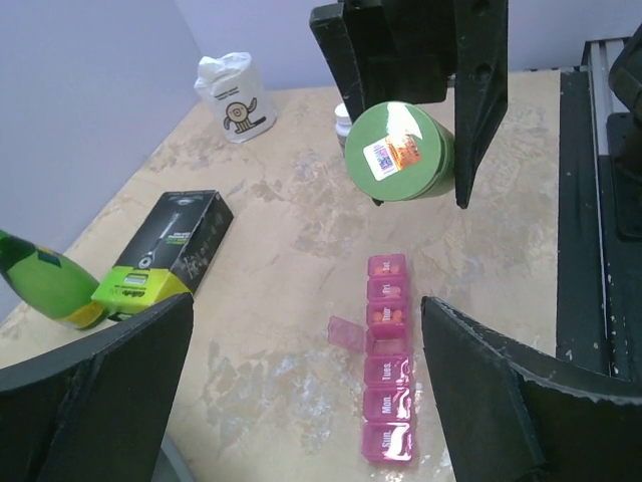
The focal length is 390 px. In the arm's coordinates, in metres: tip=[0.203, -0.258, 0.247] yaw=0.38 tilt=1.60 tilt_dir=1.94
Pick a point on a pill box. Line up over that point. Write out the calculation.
Pill box: pixel (386, 442)
Spot straight below the gripper: (399, 459)
Gap right in the picture: about -0.009 m
Gap up in the picture: about 0.013 m
Picture right, in the arm's axes = (cos(yaw), sin(yaw)) = (cos(0.38), sin(0.38)) = (0.929, 0.371)
Picture up, in the arm's axes = (-sin(yaw), cos(yaw)) = (-0.371, 0.929)
Move = gap right * picture right + gap up * picture up = -0.009 * (0.929, 0.371) + 0.013 * (-0.371, 0.929) = (-0.013, 0.009) m
Target = tip + move = (0.203, -0.258) + (-0.013, 0.009) = (0.190, -0.249) m
Distance to move = sqrt((-0.013)^2 + 0.009^2) = 0.016 m
Lined up already (within 0.02 m)? 0.016 < 0.02, so yes
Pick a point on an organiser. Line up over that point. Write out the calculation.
Organiser: pixel (386, 341)
Spot straight below the gripper: (399, 459)
Gap right in the picture: about 0.000 m
Gap up in the picture: about 0.101 m
Picture right, in the arm's axes = (cos(yaw), sin(yaw)) = (cos(0.38), sin(0.38)) = (0.929, 0.371)
Picture up, in the arm's axes = (-sin(yaw), cos(yaw)) = (-0.371, 0.929)
Move = gap right * picture right + gap up * picture up = 0.000 * (0.929, 0.371) + 0.101 * (-0.371, 0.929) = (-0.037, 0.094) m
Target = tip + move = (0.203, -0.258) + (-0.037, 0.094) = (0.166, -0.164) m
Distance to move = sqrt((-0.037)^2 + 0.094^2) = 0.101 m
Lined up already (within 0.02 m)? 0.101 >= 0.02, so no
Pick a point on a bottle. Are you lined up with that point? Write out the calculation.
Bottle: pixel (43, 276)
Spot straight below the gripper: (399, 459)
Gap right in the picture: about -0.365 m
Gap up in the picture: about 0.193 m
Picture right, in the arm's axes = (cos(yaw), sin(yaw)) = (cos(0.38), sin(0.38)) = (0.929, 0.371)
Picture up, in the arm's axes = (-sin(yaw), cos(yaw)) = (-0.371, 0.929)
Move = gap right * picture right + gap up * picture up = -0.365 * (0.929, 0.371) + 0.193 * (-0.371, 0.929) = (-0.411, 0.044) m
Target = tip + move = (0.203, -0.258) + (-0.411, 0.044) = (-0.208, -0.214) m
Distance to move = sqrt((-0.411)^2 + 0.044^2) = 0.413 m
Lined up (within 0.02 m)? 0.413 >= 0.02, so no
